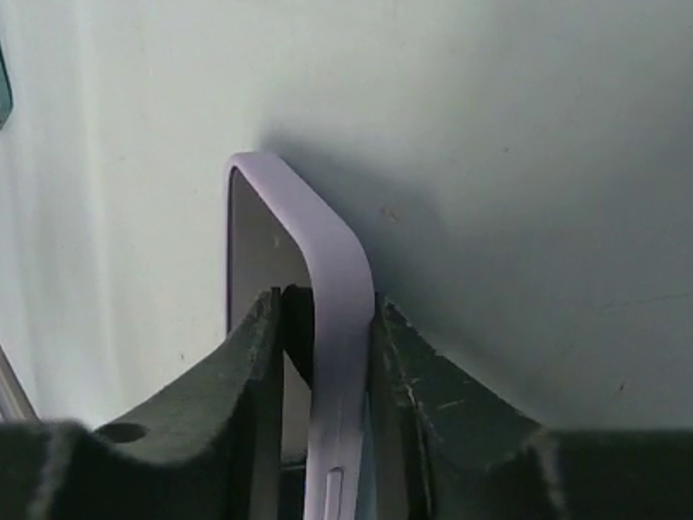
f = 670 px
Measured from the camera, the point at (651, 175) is 97 millimeters away.
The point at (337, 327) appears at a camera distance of 127 millimeters.
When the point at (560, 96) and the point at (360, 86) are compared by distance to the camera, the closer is the point at (560, 96).
